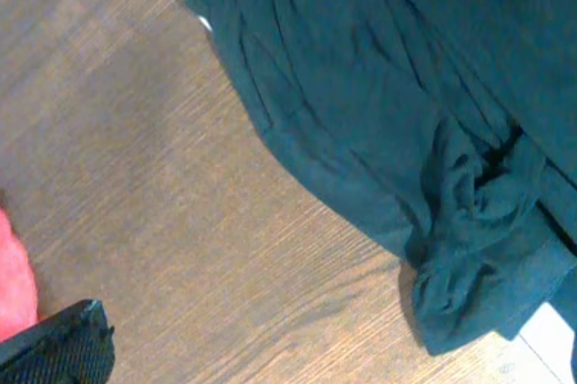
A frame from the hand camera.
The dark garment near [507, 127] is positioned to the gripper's right.
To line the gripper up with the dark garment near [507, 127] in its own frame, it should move 4.5in to the right and 2.4in down.
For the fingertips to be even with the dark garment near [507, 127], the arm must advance 9.8in.
